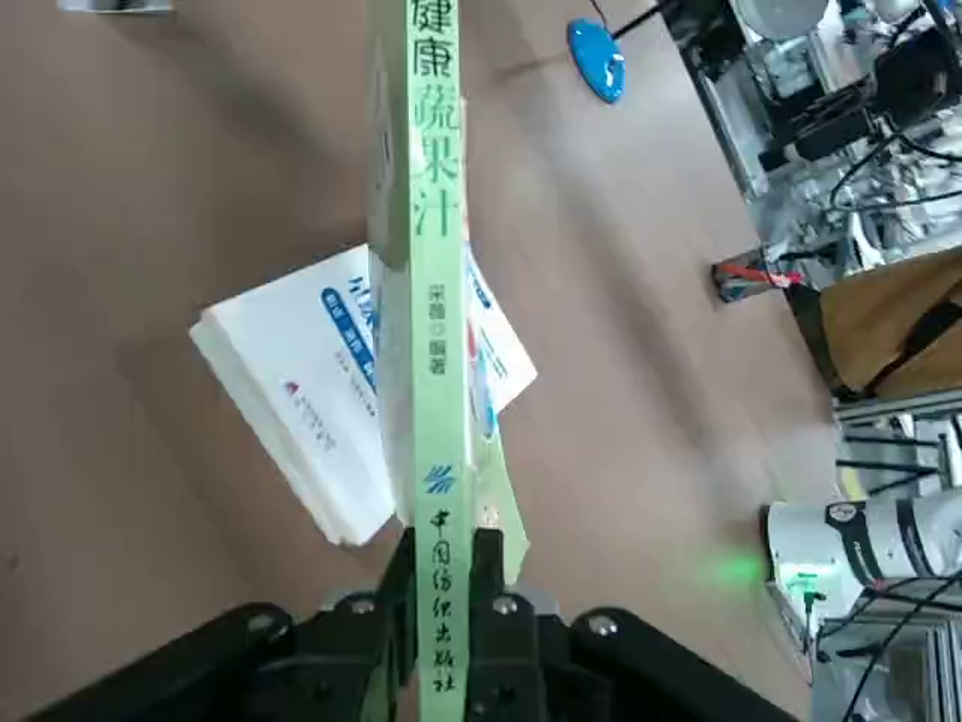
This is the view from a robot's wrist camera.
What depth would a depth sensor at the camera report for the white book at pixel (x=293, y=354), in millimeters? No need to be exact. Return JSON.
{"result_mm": 374}
